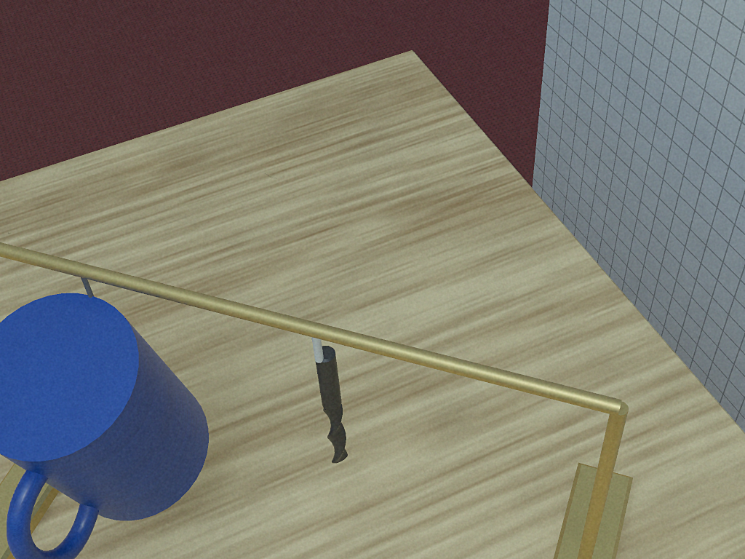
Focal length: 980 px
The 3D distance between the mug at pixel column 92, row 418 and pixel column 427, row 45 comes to 2145 millimetres.
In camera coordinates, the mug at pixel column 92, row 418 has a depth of 411 millimetres.
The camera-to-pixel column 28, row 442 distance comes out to 410 millimetres.
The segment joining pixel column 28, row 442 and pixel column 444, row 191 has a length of 380 millimetres.
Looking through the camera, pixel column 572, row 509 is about 522 millimetres away.
